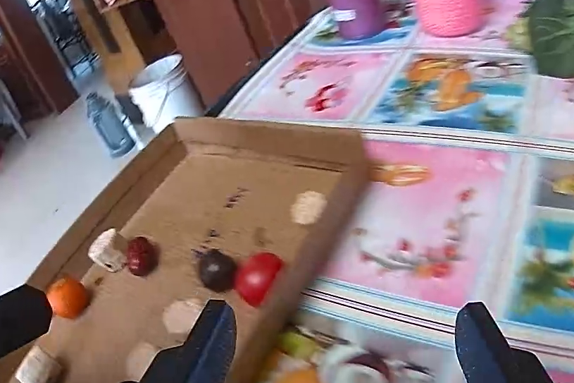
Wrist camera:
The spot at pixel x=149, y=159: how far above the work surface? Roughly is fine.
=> Roughly 3 cm.
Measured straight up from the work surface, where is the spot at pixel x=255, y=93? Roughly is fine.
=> Roughly 0 cm.
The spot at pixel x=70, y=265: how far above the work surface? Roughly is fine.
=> Roughly 2 cm.
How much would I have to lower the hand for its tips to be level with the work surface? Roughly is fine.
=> Roughly 9 cm.
